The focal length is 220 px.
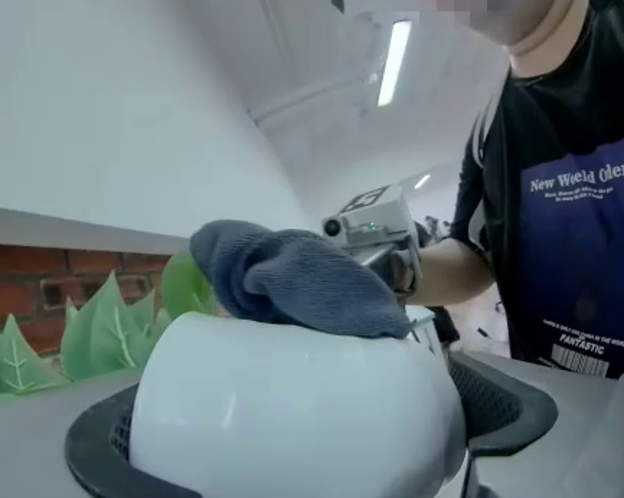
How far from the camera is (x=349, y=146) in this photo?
11.400 feet

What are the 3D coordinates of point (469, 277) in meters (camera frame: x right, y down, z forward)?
(0.232, 0.041, 0.278)

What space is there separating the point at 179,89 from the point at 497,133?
3.045 ft

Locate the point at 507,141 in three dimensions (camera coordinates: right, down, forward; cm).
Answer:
(21.8, -12.3, 17.9)

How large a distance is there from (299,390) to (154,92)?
76.3 centimetres

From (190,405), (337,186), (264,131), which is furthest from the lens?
(337,186)

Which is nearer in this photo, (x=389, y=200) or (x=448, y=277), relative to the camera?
(x=389, y=200)

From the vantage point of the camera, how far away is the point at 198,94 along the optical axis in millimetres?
803

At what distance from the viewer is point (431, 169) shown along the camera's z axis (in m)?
3.491

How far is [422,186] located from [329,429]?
172.08 inches

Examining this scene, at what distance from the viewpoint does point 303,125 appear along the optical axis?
8.855ft

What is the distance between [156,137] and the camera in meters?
0.434

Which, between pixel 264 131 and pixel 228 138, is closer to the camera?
pixel 228 138

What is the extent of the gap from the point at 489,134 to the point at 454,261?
18.2 centimetres

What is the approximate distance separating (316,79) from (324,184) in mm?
1718

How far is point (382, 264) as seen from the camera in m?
0.177

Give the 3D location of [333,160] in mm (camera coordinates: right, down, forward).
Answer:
(352, -1488, 3510)

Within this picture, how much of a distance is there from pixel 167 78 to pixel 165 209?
0.550 meters

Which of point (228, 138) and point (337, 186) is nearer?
point (228, 138)

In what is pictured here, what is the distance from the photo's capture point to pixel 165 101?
0.512 metres

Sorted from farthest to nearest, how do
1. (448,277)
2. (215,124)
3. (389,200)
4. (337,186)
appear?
(337,186)
(215,124)
(448,277)
(389,200)

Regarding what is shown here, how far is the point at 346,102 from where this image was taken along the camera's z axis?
2.448 m

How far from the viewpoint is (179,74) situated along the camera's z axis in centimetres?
66.1
